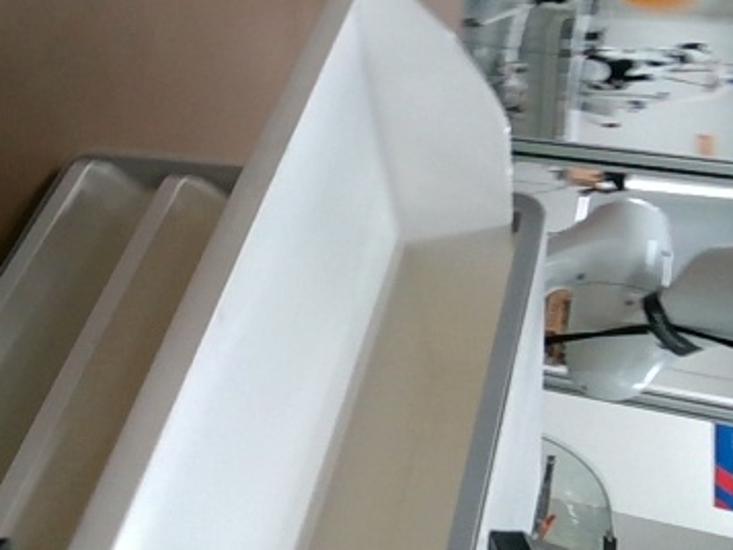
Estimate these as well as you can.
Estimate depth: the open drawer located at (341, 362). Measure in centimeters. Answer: The camera is 36.4 centimeters from the open drawer located at (341, 362).
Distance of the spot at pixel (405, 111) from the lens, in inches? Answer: Roughly 14.1 inches from the viewpoint.
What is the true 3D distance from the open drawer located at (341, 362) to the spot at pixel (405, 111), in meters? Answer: Just about 0.117 meters.
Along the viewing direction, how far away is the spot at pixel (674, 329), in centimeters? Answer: Somewhere near 93.9 centimeters.
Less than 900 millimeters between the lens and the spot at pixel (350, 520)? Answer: yes
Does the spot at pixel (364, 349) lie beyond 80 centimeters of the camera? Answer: no
